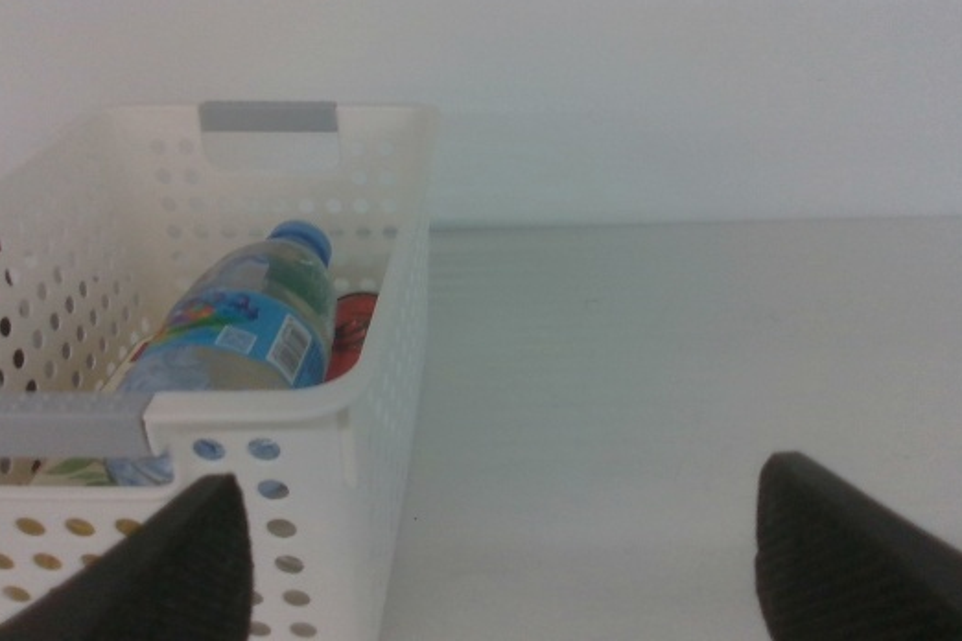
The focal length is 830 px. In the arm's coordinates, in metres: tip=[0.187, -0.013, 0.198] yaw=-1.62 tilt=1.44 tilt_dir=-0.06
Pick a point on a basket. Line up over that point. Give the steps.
Basket: at (363, 376)
Where the gripper would land: below the picture
Error right in the picture ≈ -0.037 m
Error up in the picture ≈ 0.105 m
Picture right, in the arm's axes = (cos(yaw), sin(yaw)) = (cos(-1.62), sin(-1.62)) = (-0.049, -0.999)
Picture up, in the arm's axes = (-sin(yaw), cos(yaw)) = (0.999, -0.049)
Move = error right * picture right + error up * picture up = -0.037 * (-0.049, -0.999) + 0.105 * (0.999, -0.049) = (0.107, 0.032) m
Target = tip + move = (0.187, -0.013) + (0.107, 0.032) = (0.294, 0.019) m
Length of the move = sqrt(0.107^2 + 0.032^2) = 0.112 m
Lined up to begin with (within 0.02 m)? 0.112 >= 0.02, so no
